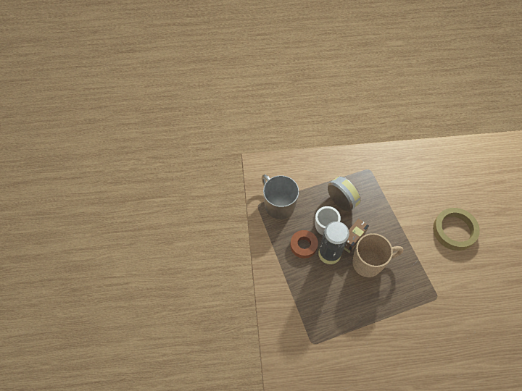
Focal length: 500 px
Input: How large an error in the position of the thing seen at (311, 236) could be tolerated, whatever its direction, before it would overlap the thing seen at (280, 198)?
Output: 4.9 centimetres.
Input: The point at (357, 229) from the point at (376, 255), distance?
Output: 8.1 centimetres.
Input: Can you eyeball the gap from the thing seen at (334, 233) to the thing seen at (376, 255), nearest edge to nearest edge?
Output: 2.4 centimetres.
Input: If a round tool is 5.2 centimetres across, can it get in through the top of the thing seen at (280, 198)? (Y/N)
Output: Y.
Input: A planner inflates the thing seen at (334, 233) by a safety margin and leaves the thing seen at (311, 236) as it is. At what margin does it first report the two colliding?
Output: 0.5 centimetres.
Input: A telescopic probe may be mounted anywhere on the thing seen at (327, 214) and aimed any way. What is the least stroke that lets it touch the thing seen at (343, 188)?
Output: 3.2 centimetres.
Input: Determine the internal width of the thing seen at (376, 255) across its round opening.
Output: 7.3 centimetres.
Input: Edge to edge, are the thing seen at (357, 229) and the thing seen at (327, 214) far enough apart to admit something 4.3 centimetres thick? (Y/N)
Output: N.
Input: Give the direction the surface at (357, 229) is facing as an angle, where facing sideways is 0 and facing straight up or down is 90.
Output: 90°.
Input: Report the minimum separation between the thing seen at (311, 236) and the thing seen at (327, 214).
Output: 1.4 centimetres.
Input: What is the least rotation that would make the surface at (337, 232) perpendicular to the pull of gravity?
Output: 0°.
